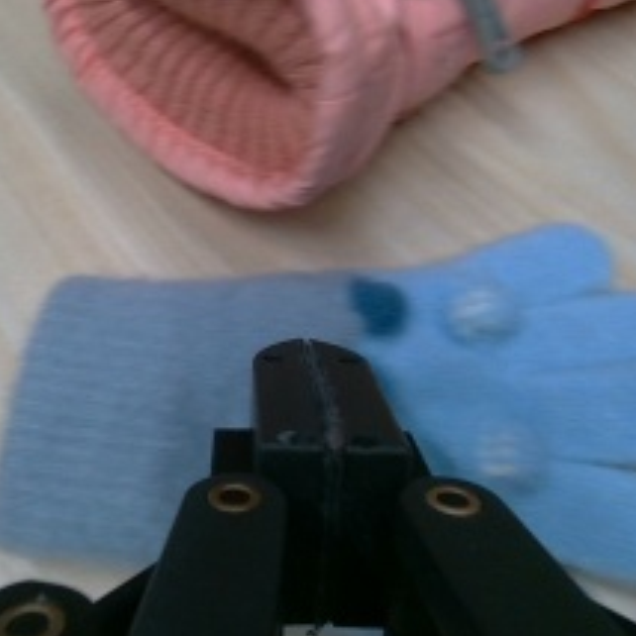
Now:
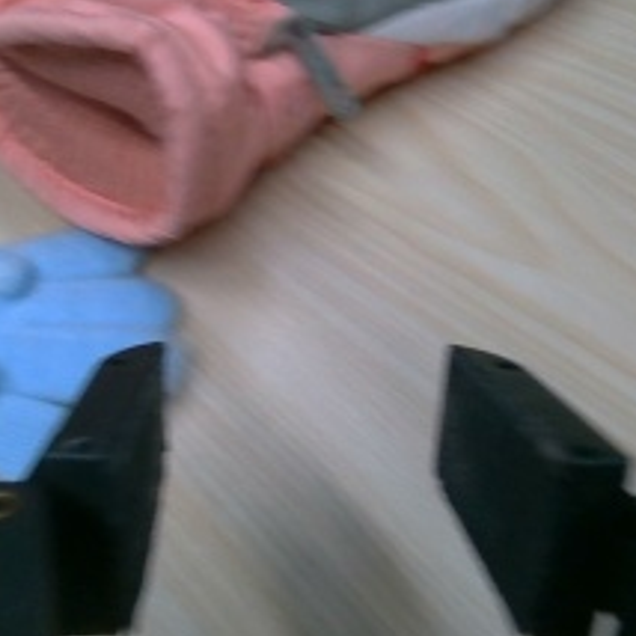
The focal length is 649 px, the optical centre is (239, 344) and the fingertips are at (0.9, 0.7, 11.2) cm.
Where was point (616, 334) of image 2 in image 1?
out of view
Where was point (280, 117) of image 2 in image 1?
[428, 66]
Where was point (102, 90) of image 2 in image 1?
[224, 18]
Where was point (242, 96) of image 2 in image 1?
[395, 40]
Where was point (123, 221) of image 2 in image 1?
[235, 179]
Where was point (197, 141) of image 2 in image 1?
[347, 93]
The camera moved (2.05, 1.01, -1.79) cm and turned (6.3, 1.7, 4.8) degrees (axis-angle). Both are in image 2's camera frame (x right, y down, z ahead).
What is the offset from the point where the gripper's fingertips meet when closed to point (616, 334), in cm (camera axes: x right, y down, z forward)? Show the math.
Same point in image 1: out of view, so can't triangulate
Depth by eye ≈ 15.0 cm
Right of the camera = (x − centre x) × depth ÷ focal length = (616 − 239) × 15.0 ÷ 649 = 8.7 cm
Down from the camera = (y − centre y) × depth ÷ focal length = (334 − 344) × 15.0 ÷ 649 = -0.2 cm
From the fingertips = (right, down, depth) − fingertips = (8.7, -0.2, 15.0) − (0.9, 0.7, 11.2) = (7.8, -0.9, 3.8) cm
Would the fingertips close on that exact spot? no
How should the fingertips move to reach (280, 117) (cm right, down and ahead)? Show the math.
Same point in image 1: (428, 66)
Lens distortion: small
Without the rotation = (428, 66) rotated by (-6.3, -1.7, -4.8) degrees = (380, 136)
Shift in x = 380 − 280 = 100 px
Pixels from centre = 380 − 239 = 141 px
Depth = (focal length × move right − pixels from centre × move ahead) ÷ shift = (649 × 2.05 − 141 × (-1.79)) ÷ 100 = (1330.45 − (-252.39)) ÷ 100 = 1582.84 ÷ 100 = 15.8 cm
Right of the camera = (x − centre x) × depth ÷ focal length = (280 − 239) × 15.8 ÷ 649 = 1.0 cm
Down from the camera = (y − centre y) × depth ÷ focal length = (117 − 344) × 15.8 ÷ 649 = -5.5 cm
From the fingertips = (right, down, depth) − fingertips = (1.0, -5.5, 15.8) − (0.9, 0.7, 11.2) = (0.1, -6.2, 4.6) cm
Would the fingertips close on that exact spot? no
